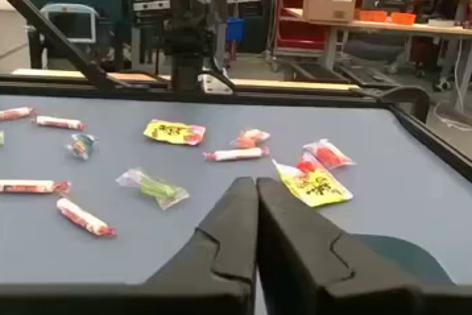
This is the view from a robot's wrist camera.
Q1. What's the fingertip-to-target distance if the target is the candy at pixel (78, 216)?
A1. approx 324 millimetres

